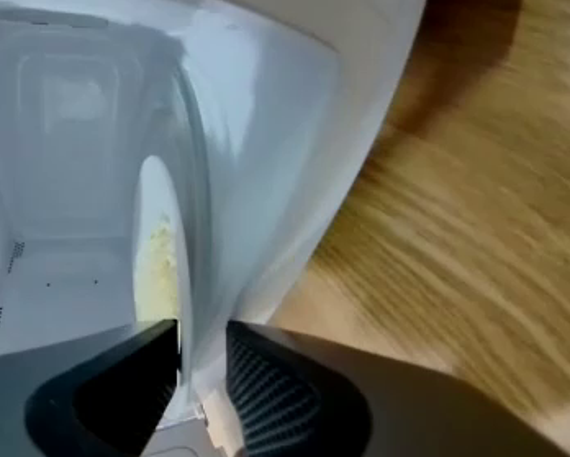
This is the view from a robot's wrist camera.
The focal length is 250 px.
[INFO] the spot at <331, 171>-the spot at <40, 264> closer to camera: The spot at <331, 171>.
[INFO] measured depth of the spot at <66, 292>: 22 cm.
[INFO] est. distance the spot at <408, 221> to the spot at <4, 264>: 40 cm.
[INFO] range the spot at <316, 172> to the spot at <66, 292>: 32 cm.
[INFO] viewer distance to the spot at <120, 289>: 26 cm.
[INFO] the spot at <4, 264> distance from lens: 18 cm.
